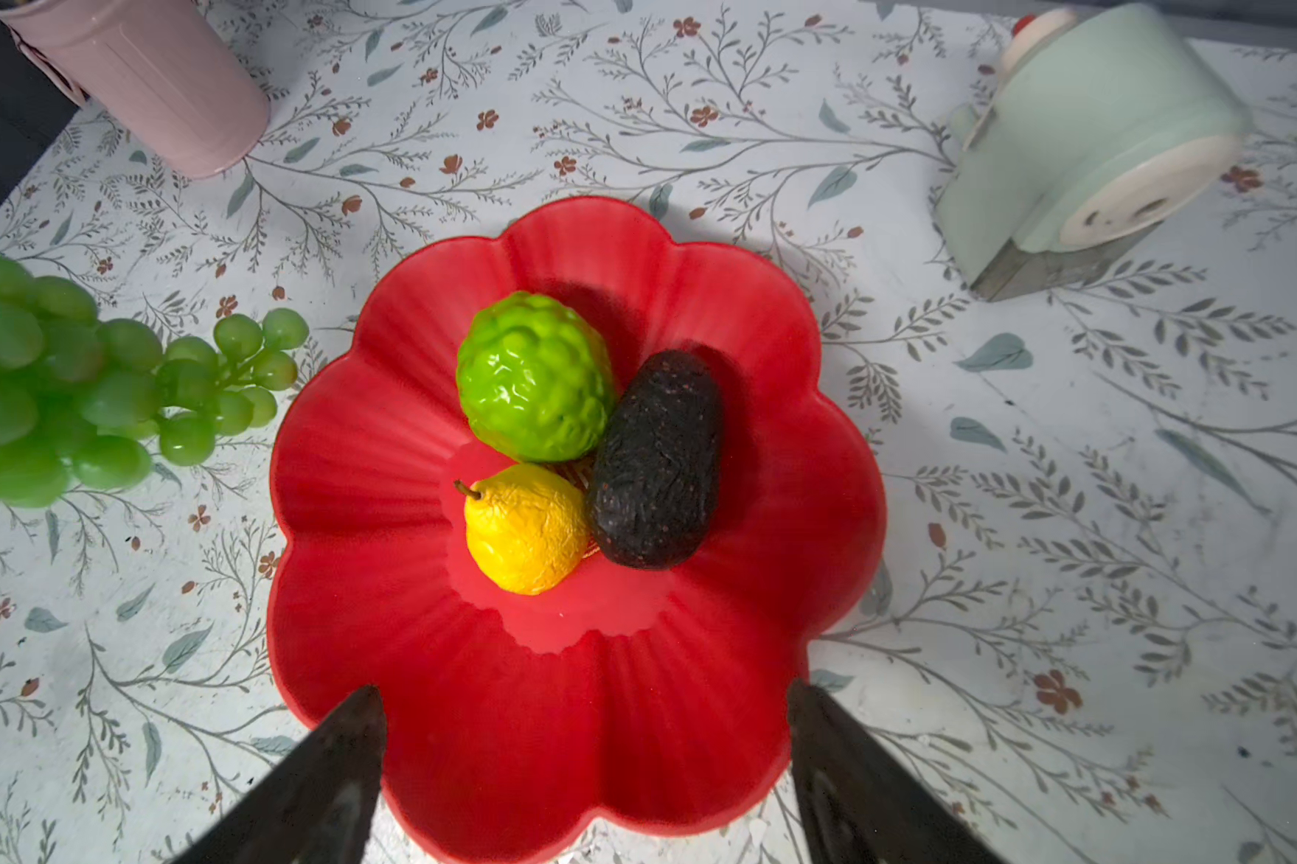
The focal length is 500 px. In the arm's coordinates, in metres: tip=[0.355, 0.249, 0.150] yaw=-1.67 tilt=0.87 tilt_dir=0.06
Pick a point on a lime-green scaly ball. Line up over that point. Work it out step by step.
Lime-green scaly ball: pixel (534, 360)
Spot straight below the gripper: (637, 679)
Offset right in the image: about -0.030 m
Offset up in the image: about 0.109 m
Image right, in the arm's axes = (cos(yaw), sin(yaw)) = (cos(-1.67), sin(-1.67)) = (-0.099, -0.995)
Image up, in the arm's axes = (-sin(yaw), cos(yaw)) = (0.995, -0.099)
Move = offset right * image right + offset up * image up = -0.030 * (-0.099, -0.995) + 0.109 * (0.995, -0.099) = (0.111, 0.019) m
Target = tip + move = (0.355, 0.249) + (0.111, 0.019) = (0.466, 0.268) m
Length of the move = sqrt(0.111^2 + 0.019^2) = 0.113 m
Lined up before moving (within 0.02 m)? 0.113 >= 0.02, so no
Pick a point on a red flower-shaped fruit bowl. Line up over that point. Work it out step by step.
Red flower-shaped fruit bowl: pixel (574, 705)
Spot straight below the gripper: (637, 679)
Offset right in the image: about -0.026 m
Offset up in the image: about -0.009 m
Image right, in the arm's axes = (cos(yaw), sin(yaw)) = (cos(-1.67), sin(-1.67)) = (-0.099, -0.995)
Image up, in the arm's axes = (-sin(yaw), cos(yaw)) = (0.995, -0.099)
Move = offset right * image right + offset up * image up = -0.026 * (-0.099, -0.995) + (-0.009) * (0.995, -0.099) = (-0.006, 0.027) m
Target = tip + move = (0.355, 0.249) + (-0.006, 0.027) = (0.349, 0.276) m
Length of the move = sqrt((-0.006)^2 + 0.027^2) = 0.028 m
Lined up before moving (within 0.02 m)? 0.028 >= 0.02, so no
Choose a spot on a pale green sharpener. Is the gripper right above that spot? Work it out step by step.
Pale green sharpener: pixel (1110, 130)
Spot straight below the gripper: (637, 679)
Offset right in the image: about 0.174 m
Offset up in the image: about 0.162 m
Image right, in the arm's axes = (cos(yaw), sin(yaw)) = (cos(-1.67), sin(-1.67)) = (-0.099, -0.995)
Image up, in the arm's axes = (-sin(yaw), cos(yaw)) = (0.995, -0.099)
Move = offset right * image right + offset up * image up = 0.174 * (-0.099, -0.995) + 0.162 * (0.995, -0.099) = (0.144, -0.189) m
Target = tip + move = (0.355, 0.249) + (0.144, -0.189) = (0.499, 0.060) m
Length of the move = sqrt(0.144^2 + (-0.189)^2) = 0.238 m
Lined up (within 0.02 m)? 0.238 >= 0.02, so no
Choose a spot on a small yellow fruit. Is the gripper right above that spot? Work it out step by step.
Small yellow fruit: pixel (524, 514)
Spot straight below the gripper: (637, 679)
Offset right in the image: about -0.038 m
Offset up in the image: about 0.057 m
Image right, in the arm's axes = (cos(yaw), sin(yaw)) = (cos(-1.67), sin(-1.67)) = (-0.099, -0.995)
Image up, in the arm's axes = (-sin(yaw), cos(yaw)) = (0.995, -0.099)
Move = offset right * image right + offset up * image up = -0.038 * (-0.099, -0.995) + 0.057 * (0.995, -0.099) = (0.060, 0.032) m
Target = tip + move = (0.355, 0.249) + (0.060, 0.032) = (0.415, 0.281) m
Length of the move = sqrt(0.060^2 + 0.032^2) = 0.068 m
Lined up (within 0.02 m)? 0.068 >= 0.02, so no
